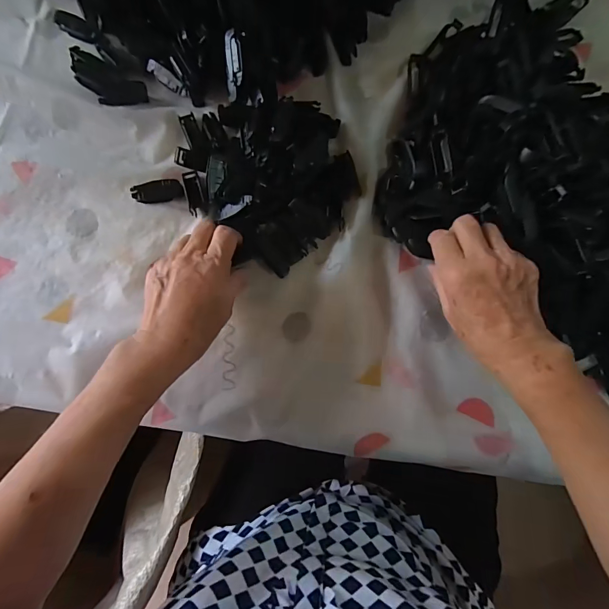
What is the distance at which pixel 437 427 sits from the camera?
1.182 feet

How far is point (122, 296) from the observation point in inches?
14.41

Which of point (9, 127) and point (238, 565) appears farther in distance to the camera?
point (9, 127)

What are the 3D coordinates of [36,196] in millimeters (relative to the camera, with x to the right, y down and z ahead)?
(-274, -111, 379)

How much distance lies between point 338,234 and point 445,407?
203 mm

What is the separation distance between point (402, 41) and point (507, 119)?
0.16m

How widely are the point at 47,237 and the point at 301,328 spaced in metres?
0.27

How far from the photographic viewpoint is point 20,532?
0.24 metres

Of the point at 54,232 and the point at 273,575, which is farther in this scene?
the point at 54,232

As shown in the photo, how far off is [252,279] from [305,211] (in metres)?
0.09

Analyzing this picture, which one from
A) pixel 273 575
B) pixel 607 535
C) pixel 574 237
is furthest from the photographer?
pixel 574 237

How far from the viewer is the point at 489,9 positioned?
0.43 m

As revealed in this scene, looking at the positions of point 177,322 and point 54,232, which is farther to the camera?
point 54,232

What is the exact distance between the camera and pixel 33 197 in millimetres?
379

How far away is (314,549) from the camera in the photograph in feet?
1.14

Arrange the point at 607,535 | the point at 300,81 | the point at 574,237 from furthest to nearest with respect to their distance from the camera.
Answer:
the point at 300,81, the point at 574,237, the point at 607,535

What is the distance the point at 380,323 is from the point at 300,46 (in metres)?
0.31

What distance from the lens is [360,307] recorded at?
373mm

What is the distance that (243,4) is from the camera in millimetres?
366

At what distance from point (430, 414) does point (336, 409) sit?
0.09 m

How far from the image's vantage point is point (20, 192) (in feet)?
1.24

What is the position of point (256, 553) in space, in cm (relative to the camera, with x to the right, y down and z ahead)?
(-4.2, 21.8, 32.4)

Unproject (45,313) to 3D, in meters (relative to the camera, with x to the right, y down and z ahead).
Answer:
(-0.253, 0.009, 0.363)
